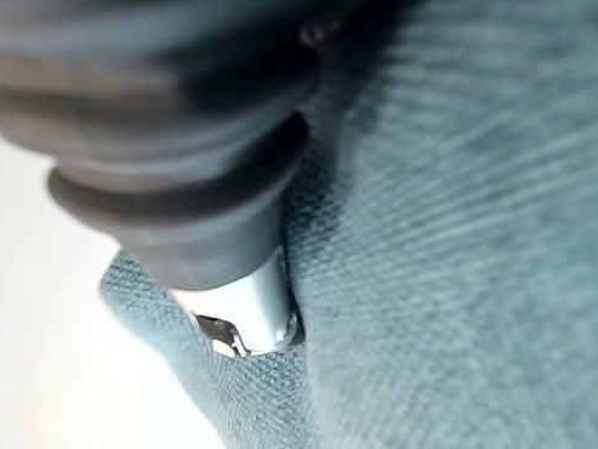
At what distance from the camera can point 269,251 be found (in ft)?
0.265

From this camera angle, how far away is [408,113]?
2.32 inches

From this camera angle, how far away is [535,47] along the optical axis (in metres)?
0.043

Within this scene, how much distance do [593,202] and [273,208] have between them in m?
0.050

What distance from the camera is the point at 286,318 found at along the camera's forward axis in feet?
0.308

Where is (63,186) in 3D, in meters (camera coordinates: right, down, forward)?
(-0.037, -0.006, 0.063)

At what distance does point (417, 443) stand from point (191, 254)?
53 millimetres

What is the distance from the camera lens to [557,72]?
1.63 inches

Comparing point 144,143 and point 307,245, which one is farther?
point 307,245

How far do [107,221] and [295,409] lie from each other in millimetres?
66

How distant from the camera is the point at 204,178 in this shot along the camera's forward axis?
62 mm

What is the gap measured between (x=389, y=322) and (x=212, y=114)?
0.044 meters

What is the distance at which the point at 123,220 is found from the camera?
0.210 feet

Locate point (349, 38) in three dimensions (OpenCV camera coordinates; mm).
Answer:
(9, -31, 66)

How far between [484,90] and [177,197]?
0.155 feet

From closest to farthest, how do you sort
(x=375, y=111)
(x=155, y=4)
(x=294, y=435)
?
(x=155, y=4) → (x=375, y=111) → (x=294, y=435)

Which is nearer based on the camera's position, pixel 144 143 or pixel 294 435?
pixel 144 143

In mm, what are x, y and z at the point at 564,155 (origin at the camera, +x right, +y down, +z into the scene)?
(29, -8, 42)

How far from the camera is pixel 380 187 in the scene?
0.213 ft

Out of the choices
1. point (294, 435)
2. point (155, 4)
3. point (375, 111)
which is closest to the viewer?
point (155, 4)

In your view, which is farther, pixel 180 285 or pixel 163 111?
pixel 180 285

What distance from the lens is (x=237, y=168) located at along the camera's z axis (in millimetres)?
64

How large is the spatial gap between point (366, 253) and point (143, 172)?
3.9 centimetres
